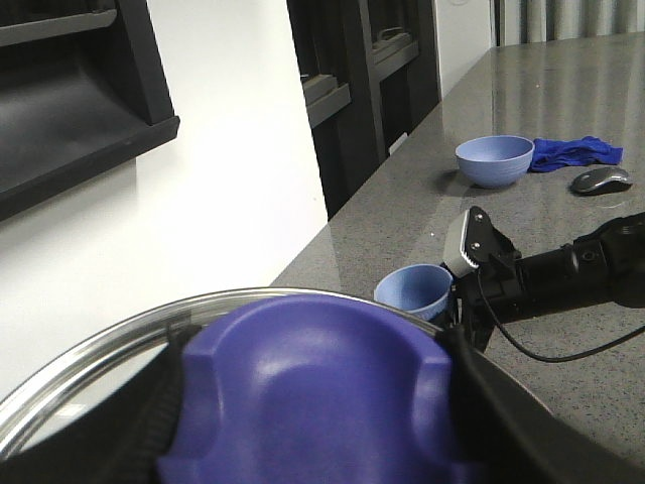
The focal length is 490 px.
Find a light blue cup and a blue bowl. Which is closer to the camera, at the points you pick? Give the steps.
Light blue cup: pixel (417, 289), depth ≈ 54.7 cm
Blue bowl: pixel (489, 166), depth ≈ 89.9 cm
Compare the depths: 54.7 < 89.9
Answer: light blue cup
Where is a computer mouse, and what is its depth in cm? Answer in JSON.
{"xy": [610, 178], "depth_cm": 84.3}
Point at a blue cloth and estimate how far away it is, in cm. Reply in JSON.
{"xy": [551, 155], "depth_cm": 98.2}
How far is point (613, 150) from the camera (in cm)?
95.7
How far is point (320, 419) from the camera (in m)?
0.09
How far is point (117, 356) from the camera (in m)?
0.20
